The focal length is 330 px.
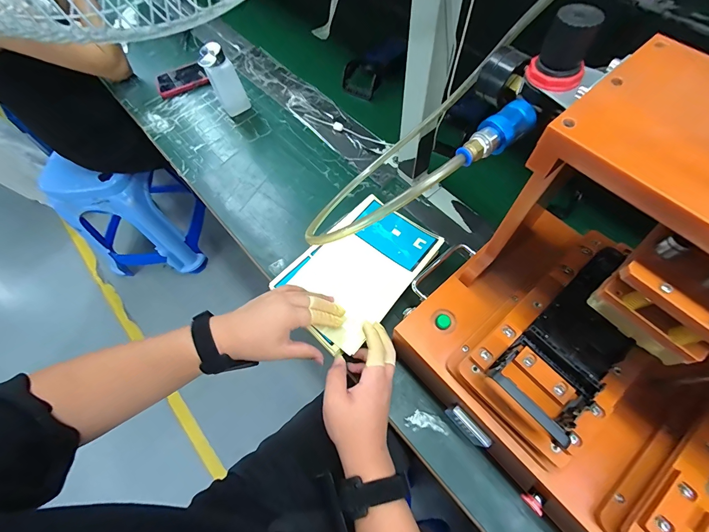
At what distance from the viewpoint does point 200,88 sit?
80.9 centimetres

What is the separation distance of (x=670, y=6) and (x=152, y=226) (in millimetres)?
1672

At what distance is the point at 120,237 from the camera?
1.367 metres

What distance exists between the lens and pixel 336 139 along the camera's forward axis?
0.702m

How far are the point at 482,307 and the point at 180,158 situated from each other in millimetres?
682

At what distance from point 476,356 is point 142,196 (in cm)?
118.5

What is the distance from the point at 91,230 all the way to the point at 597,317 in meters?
1.593

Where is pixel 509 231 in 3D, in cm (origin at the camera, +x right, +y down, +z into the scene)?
(15.5, -3.4, 33.4)

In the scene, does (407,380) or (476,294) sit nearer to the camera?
(476,294)

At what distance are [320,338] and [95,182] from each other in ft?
3.427

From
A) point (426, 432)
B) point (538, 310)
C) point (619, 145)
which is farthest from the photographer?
point (426, 432)

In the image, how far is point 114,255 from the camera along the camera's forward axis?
4.402 ft

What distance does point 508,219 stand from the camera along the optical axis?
1.066 feet

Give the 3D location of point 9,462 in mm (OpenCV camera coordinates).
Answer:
(-285, 162, 275)

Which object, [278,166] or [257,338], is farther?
[278,166]

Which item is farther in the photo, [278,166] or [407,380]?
[278,166]

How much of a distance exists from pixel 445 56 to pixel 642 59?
26.1cm

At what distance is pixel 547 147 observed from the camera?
20.4 centimetres

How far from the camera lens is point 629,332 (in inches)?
9.57

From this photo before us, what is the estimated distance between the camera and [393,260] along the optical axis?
0.509 meters

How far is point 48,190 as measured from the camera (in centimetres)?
104.6

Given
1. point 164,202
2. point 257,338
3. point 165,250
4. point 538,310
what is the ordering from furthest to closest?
1. point 164,202
2. point 165,250
3. point 257,338
4. point 538,310

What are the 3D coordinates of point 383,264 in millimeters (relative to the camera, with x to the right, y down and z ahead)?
(44, -2, 503)
